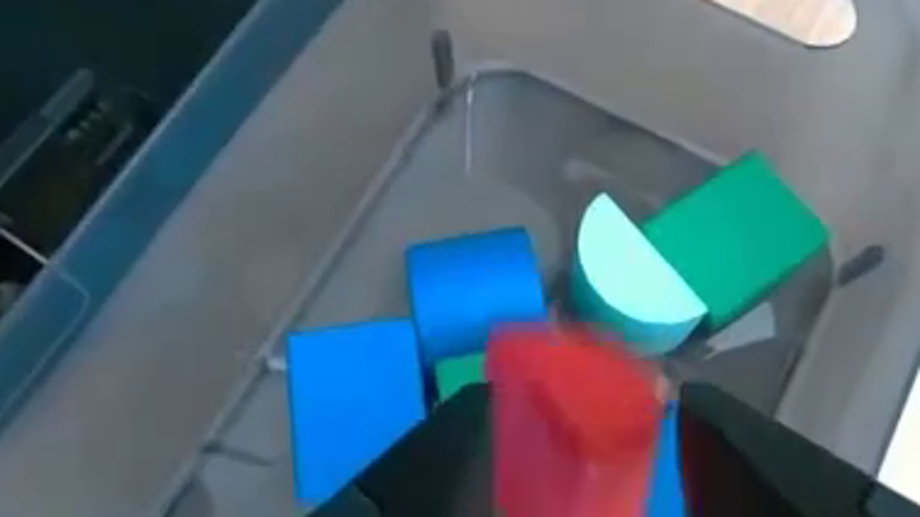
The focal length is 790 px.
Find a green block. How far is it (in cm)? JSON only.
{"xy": [738, 232], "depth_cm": 18.8}
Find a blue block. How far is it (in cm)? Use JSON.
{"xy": [472, 271], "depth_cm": 18.0}
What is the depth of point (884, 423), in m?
0.199
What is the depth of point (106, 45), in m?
0.455
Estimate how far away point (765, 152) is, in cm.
22.3
